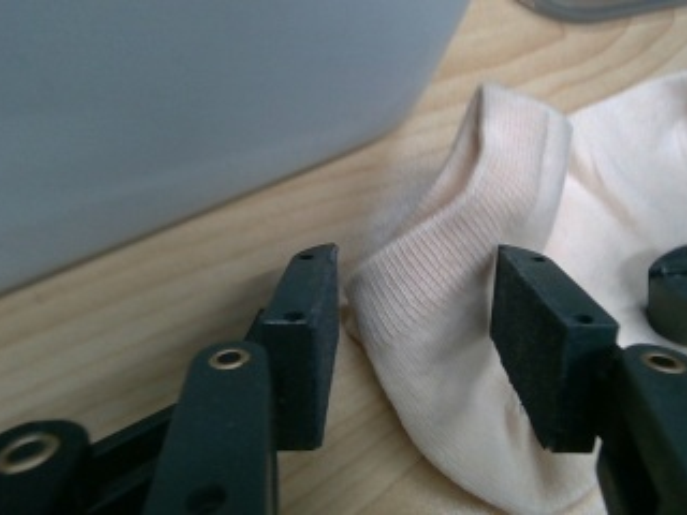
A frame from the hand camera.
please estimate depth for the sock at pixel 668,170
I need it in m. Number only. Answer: 0.152
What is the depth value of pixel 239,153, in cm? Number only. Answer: 10.4
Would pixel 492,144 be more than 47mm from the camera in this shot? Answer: yes
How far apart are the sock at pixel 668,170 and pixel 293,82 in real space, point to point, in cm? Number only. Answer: 13.4
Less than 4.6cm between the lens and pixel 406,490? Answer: no
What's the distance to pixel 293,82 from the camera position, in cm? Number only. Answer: 9.3
